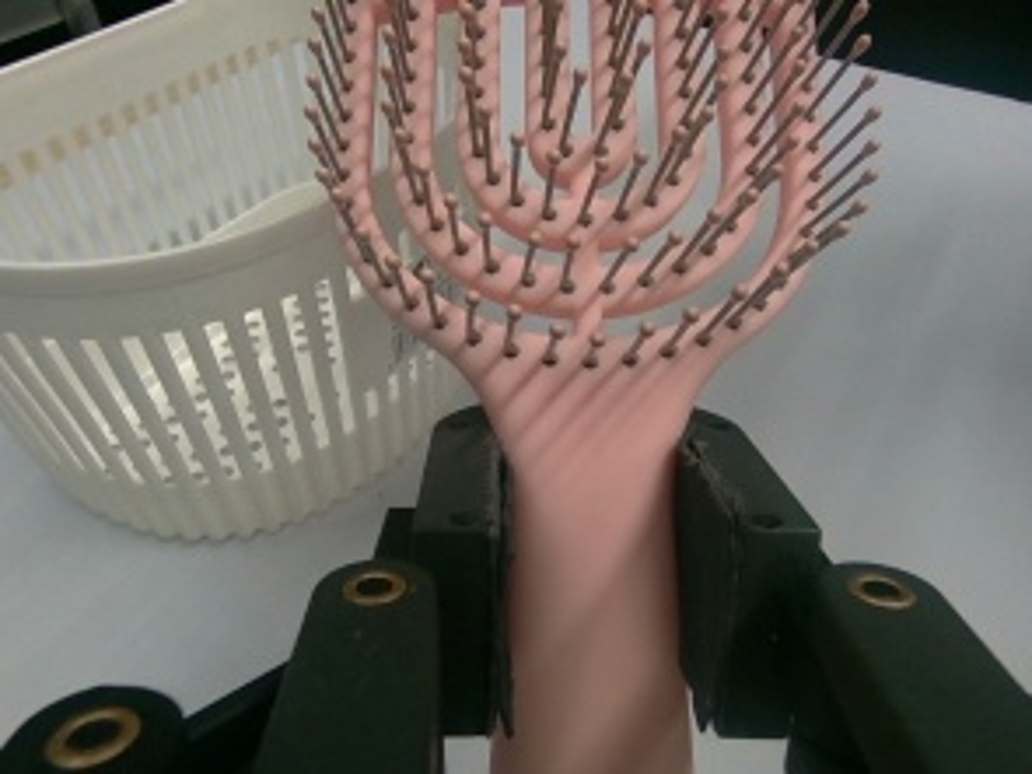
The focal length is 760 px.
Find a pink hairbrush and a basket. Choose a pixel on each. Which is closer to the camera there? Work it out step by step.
Pink hairbrush: pixel (536, 218), depth ≈ 8.1 cm
Basket: pixel (166, 334), depth ≈ 15.2 cm
Depths: 8.1 < 15.2
Closer: pink hairbrush
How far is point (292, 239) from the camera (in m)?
0.15
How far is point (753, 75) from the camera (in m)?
0.09
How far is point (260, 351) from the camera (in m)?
0.17
